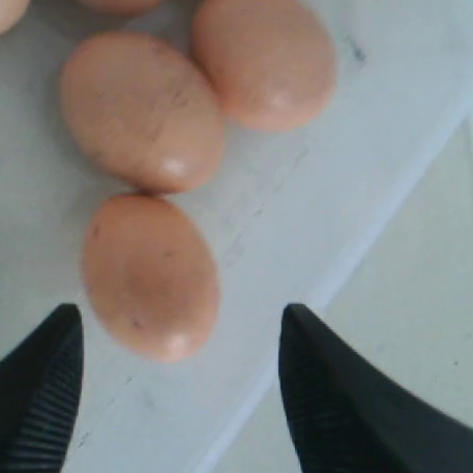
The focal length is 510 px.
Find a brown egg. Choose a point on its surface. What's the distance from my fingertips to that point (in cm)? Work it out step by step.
Where the fingertips would meet: at (187, 339), depth ≈ 12.0 cm
Brown egg: at (142, 111), depth ≈ 15.2 cm
Ahead = object depth - fingertip depth = 15.2 - 12.0 = 3.2 cm
Right of the fingertips ≈ -1.4 cm
Down from the fingertips ≈ -5.9 cm
Straight-line distance = √(ahead² + right² + down²) = √(3.2² + (-1.4)² + (-5.9)²) = 6.9 cm
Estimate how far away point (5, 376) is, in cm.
8.4
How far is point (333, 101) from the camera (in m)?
0.225
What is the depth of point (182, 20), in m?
0.194
